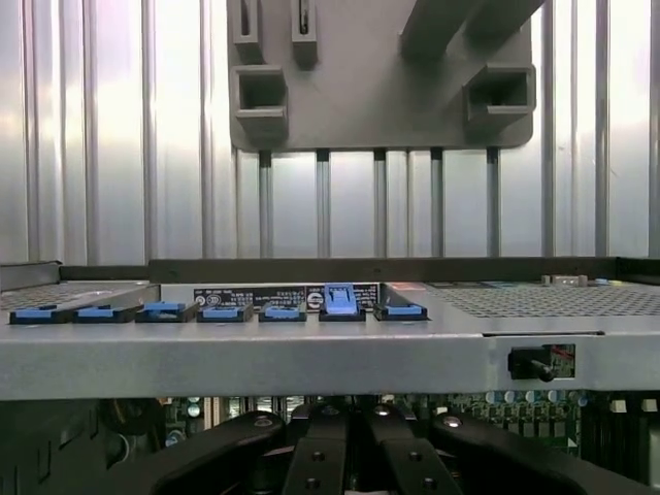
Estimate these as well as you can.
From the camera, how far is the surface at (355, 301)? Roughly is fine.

Approximately 6 inches

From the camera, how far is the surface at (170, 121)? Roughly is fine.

Approximately 11 inches

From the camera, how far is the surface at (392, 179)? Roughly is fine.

Approximately 11 inches

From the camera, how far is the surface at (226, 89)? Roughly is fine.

Approximately 11 inches

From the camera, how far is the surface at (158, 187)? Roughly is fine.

Approximately 11 inches

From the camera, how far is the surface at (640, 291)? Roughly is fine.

Approximately 8 inches

